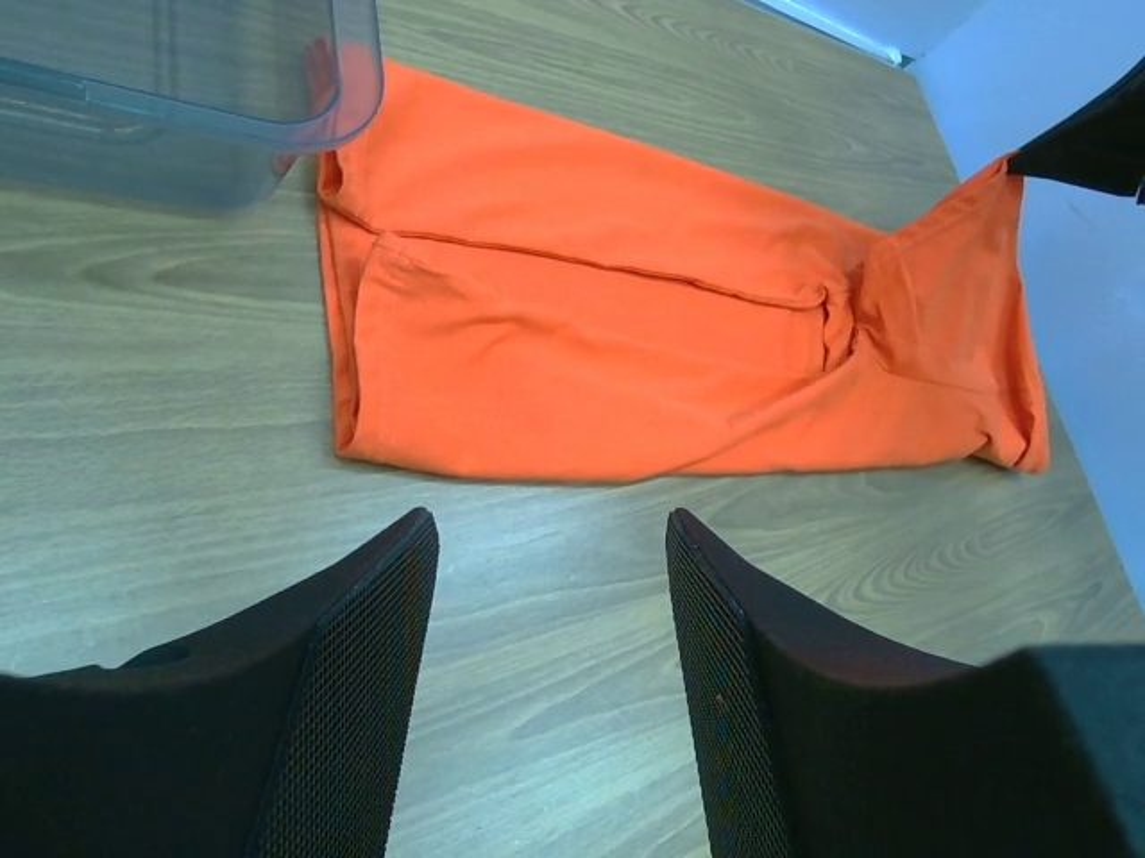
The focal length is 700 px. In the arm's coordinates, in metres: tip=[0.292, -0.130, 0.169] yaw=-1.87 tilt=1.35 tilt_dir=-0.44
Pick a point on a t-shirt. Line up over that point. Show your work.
T-shirt: at (627, 340)
Spot straight below the gripper: (349, 625)
Error right in the image ≈ 0.133 m
Error up in the image ≈ 0.169 m
Image right, in the arm's axes = (cos(yaw), sin(yaw)) = (cos(-1.87), sin(-1.87)) = (-0.295, -0.956)
Image up, in the arm's axes = (-sin(yaw), cos(yaw)) = (0.956, -0.295)
Move = error right × image right + error up × image up = 0.133 × (-0.295, -0.956) + 0.169 × (0.956, -0.295) = (0.122, -0.177) m
Target = tip + move = (0.292, -0.130) + (0.122, -0.177) = (0.414, -0.307) m
Length of the move = √(0.122² + (-0.177)²) = 0.215 m
Lined up to begin with (within 0.02 m)? 0.215 ≥ 0.02, so no
